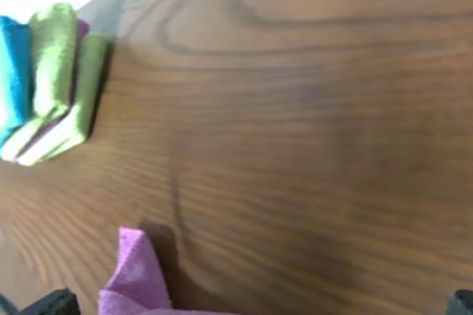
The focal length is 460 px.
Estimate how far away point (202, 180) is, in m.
0.281
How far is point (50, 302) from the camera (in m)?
0.083
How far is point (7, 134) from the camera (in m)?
0.492
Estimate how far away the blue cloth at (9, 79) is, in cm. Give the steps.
Actual span ~ 12.0 cm
Edges: (9, 19), (9, 136)
Span in pixels = 136 - 19 = 117 px
Distance = focal length * actual span / span in pixels = 460 * 12.0 / 117 = 47.2 cm
